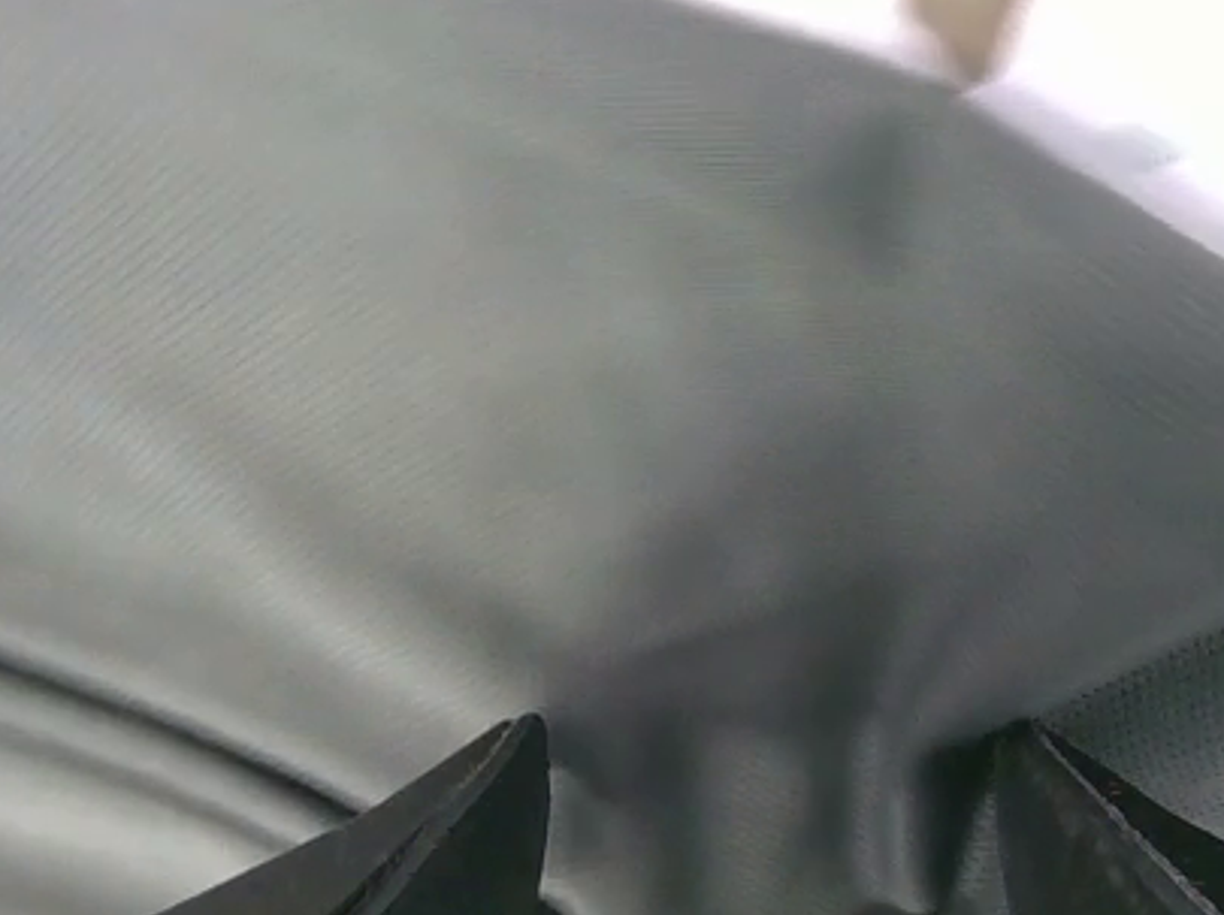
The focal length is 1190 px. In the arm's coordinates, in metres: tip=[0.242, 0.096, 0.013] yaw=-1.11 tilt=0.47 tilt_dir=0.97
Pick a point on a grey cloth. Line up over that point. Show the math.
Grey cloth: at (364, 330)
Going straight down, the gripper lands at: (777, 731)
Offset right in the image: about -0.050 m
Offset up in the image: about 0.049 m
Image right, in the arm's axes = (cos(yaw), sin(yaw)) = (cos(-1.11), sin(-1.11)) = (0.445, -0.896)
Image up, in the arm's axes = (-sin(yaw), cos(yaw)) = (0.896, 0.445)
Move = offset right * image right + offset up * image up = -0.050 * (0.445, -0.896) + 0.049 * (0.896, 0.445) = (0.022, 0.067) m
Goal = tip + move = (0.242, 0.096) + (0.022, 0.067) = (0.264, 0.163) m
Length of the move = sqrt(0.022^2 + 0.067^2) = 0.071 m
Already lined up (within 0.02 m)? 0.071 >= 0.02, so no
